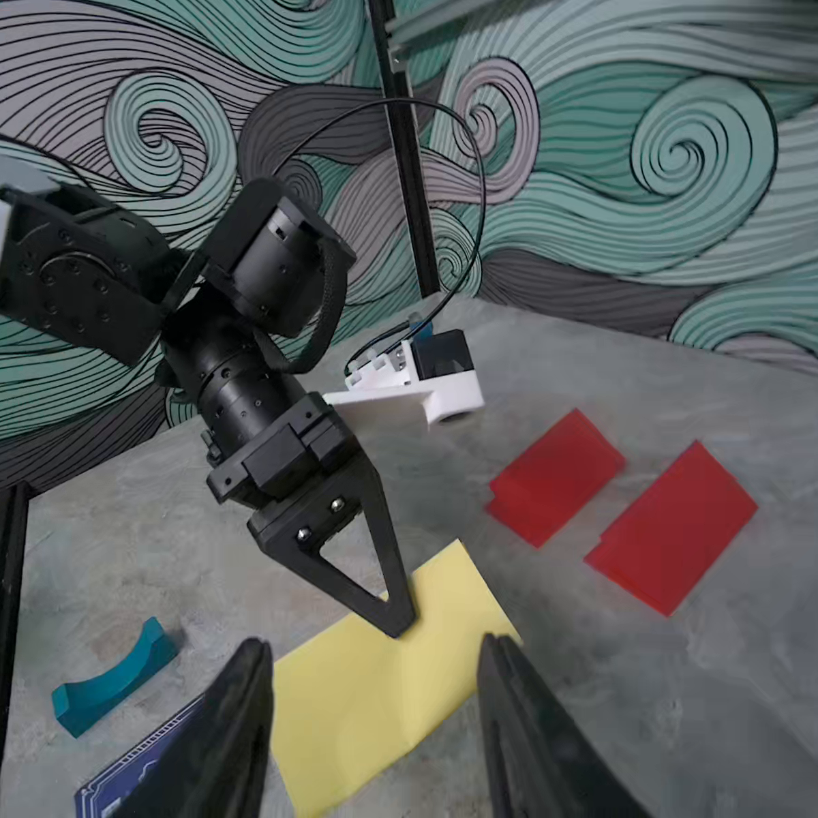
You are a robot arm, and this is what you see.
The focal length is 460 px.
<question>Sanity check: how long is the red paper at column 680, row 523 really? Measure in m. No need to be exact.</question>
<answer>Approx. 0.12m</answer>
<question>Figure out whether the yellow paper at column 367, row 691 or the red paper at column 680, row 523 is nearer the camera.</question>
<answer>The yellow paper</answer>
